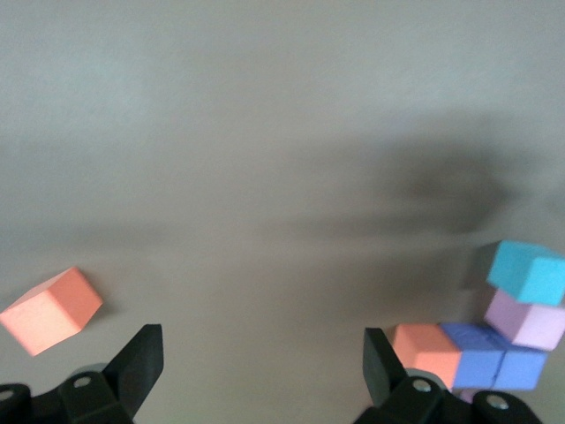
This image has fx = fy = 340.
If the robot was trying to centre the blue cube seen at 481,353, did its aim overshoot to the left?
yes
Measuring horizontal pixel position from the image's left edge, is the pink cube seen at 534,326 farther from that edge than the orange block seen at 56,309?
yes
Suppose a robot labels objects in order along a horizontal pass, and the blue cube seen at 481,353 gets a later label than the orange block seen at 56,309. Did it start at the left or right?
left
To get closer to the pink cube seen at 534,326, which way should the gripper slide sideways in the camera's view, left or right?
right
